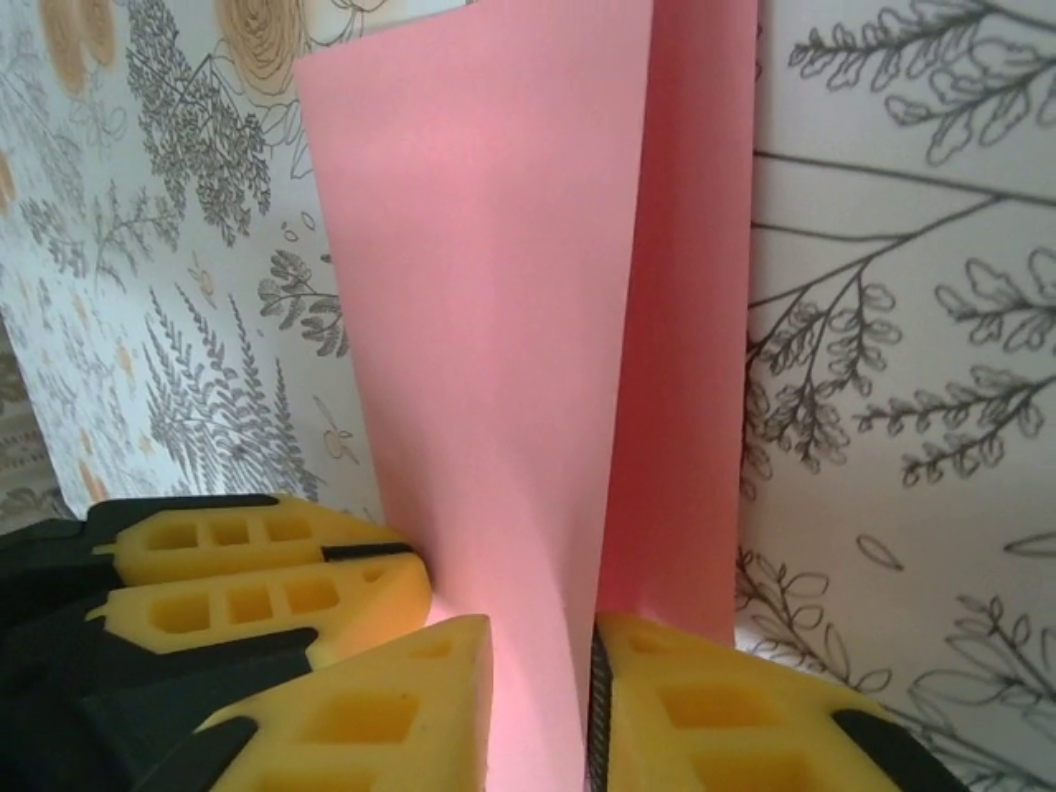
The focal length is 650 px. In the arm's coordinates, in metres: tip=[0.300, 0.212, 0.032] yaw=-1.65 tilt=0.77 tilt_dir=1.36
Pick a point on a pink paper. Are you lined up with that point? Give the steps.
Pink paper: pixel (669, 556)
Going straight down, the gripper lands at: (604, 593)
Error right in the image: about 0.008 m
Error up in the image: about 0.009 m
Image right, in the arm's axes = (cos(yaw), sin(yaw)) = (cos(-1.65), sin(-1.65)) = (-0.079, -0.997)
Image up, in the arm's axes = (-sin(yaw), cos(yaw)) = (0.997, -0.079)
Move = error right * image right + error up * image up = 0.008 * (-0.079, -0.997) + 0.009 * (0.997, -0.079) = (0.008, -0.009) m
Goal = tip + move = (0.300, 0.212) + (0.008, -0.009) = (0.308, 0.203) m
Distance to move = sqrt(0.008^2 + (-0.009)^2) = 0.012 m
Lined up (within 0.02 m)? 0.012 < 0.02, so yes
